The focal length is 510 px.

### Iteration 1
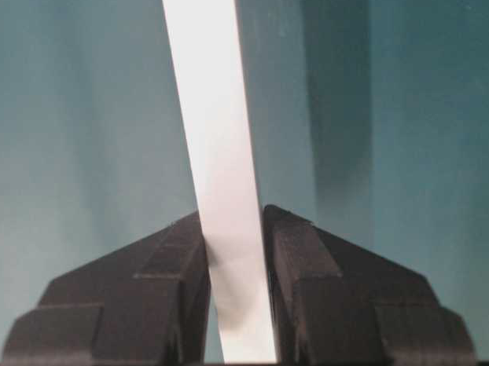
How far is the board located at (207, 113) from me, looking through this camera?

10.9 cm

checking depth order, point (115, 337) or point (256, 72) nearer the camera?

point (115, 337)

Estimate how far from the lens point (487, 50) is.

26.1 cm


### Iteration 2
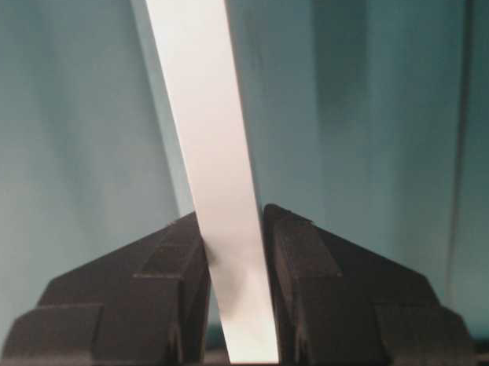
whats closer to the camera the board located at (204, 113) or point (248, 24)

the board located at (204, 113)

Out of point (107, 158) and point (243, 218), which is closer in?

point (243, 218)

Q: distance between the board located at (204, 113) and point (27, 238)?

29.7 cm

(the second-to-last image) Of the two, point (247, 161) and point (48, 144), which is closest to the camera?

point (247, 161)

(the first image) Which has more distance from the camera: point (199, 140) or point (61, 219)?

point (61, 219)

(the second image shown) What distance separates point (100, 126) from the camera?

32.4 cm

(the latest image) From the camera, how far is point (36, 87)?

31.1 cm

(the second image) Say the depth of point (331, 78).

31.5 cm

